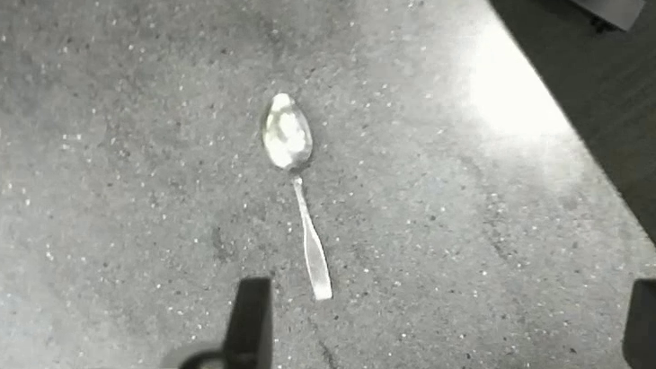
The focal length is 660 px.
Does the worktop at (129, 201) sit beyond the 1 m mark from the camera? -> No.
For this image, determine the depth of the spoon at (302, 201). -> 0.528 m.
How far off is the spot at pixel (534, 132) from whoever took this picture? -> 0.507 m.
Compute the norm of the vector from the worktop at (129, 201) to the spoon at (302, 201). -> 0.140 m.
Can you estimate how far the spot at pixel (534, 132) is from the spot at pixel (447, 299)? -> 0.153 m.
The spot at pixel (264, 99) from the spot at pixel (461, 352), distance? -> 0.271 m.
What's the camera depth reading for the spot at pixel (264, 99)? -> 0.507 m.
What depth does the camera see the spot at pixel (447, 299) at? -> 0.547 m.
